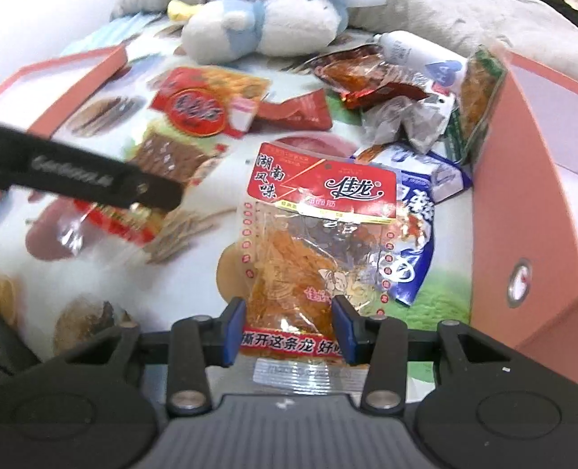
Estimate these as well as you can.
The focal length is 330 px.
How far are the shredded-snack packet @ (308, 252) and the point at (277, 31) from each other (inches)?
It comes to 14 in.
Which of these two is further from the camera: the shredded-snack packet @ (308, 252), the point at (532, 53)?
It would be the point at (532, 53).
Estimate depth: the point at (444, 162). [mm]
It's about 303 mm away.
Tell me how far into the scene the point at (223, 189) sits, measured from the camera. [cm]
The depth is 28 cm.
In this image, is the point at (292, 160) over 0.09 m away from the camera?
Yes
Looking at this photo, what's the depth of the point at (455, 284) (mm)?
Roughly 225 mm.
